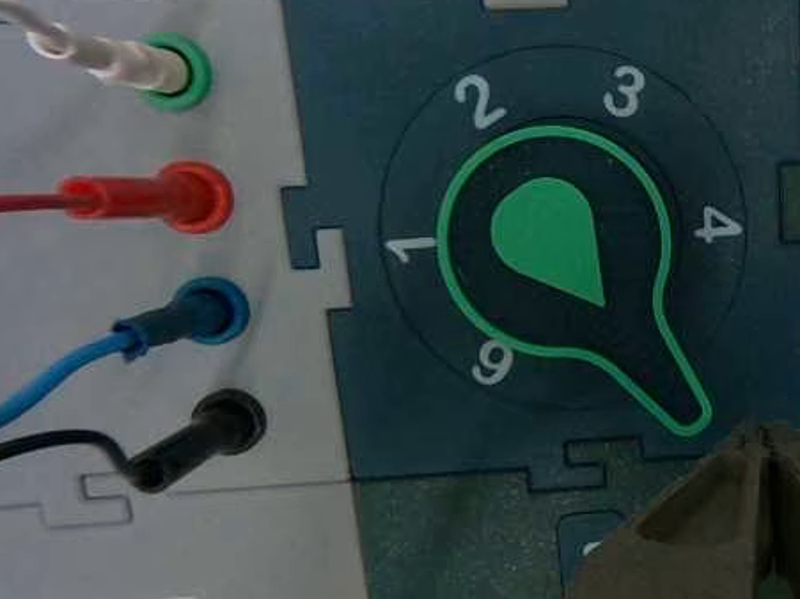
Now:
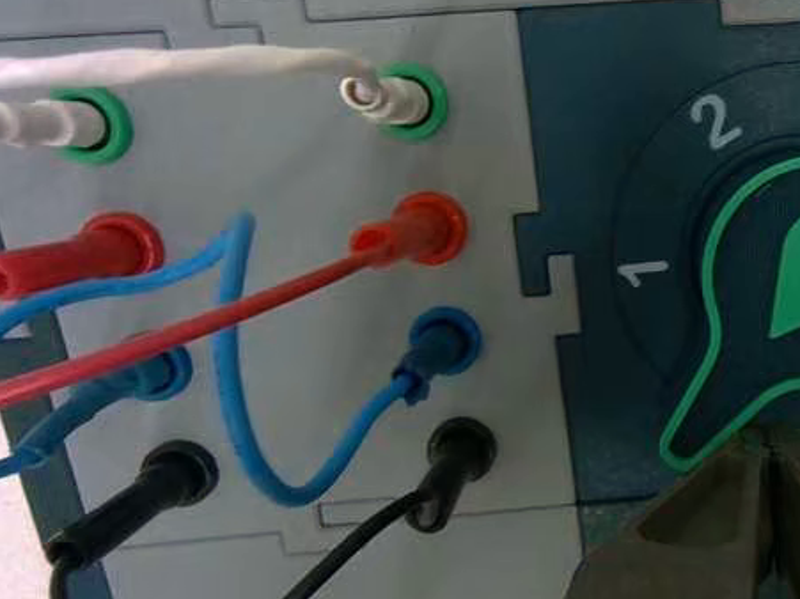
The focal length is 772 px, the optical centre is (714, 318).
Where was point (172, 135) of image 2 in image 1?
out of view
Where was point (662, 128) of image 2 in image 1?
[427, 106]
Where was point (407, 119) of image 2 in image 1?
[153, 85]
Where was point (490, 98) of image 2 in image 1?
[254, 72]
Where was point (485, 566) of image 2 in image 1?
[258, 544]
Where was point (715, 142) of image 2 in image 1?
[480, 122]
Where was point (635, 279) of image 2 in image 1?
[404, 254]
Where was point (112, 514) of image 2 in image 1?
out of view
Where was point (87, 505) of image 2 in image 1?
out of view
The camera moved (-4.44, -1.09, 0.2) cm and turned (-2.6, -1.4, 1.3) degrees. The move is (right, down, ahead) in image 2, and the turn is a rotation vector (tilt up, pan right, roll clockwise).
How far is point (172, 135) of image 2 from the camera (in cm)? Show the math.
Same point in image 1: out of view, so can't triangulate
Depth ≈ 14.4 cm
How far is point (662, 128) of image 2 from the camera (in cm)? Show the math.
Same point in image 1: (427, 106)
Lens distortion: small
With the camera's turn undone = (427, 106) rotated by (2.6, 1.4, -1.3) degrees = (439, 76)
Disparity in x = 439 - 662 = -223 px
Pixels from centre = 439 - 714 = -275 px
Depth = (focal length · move right - pixels from centre · move ahead) / disparity = (772 · (-4.44) - (-275) · 0.2) / (-223) = (-3427.68 - (-55)) / (-223) = -3372.68 / (-223) = 15.1 cm
